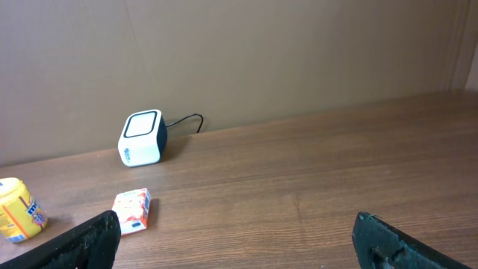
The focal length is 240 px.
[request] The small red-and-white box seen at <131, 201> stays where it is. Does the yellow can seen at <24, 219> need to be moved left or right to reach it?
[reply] right
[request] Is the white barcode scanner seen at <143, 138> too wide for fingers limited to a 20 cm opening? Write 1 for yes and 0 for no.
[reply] 0
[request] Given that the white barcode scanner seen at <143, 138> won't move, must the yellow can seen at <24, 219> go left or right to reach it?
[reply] right
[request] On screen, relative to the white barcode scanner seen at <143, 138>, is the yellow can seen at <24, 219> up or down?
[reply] down
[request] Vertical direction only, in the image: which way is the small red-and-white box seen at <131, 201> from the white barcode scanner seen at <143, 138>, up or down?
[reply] down
